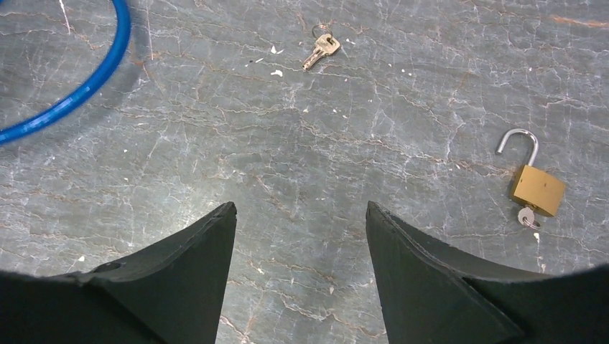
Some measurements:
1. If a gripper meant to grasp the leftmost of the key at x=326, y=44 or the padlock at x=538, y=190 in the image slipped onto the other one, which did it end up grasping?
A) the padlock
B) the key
A
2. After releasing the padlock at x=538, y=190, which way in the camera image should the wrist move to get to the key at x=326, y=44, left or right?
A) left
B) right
A
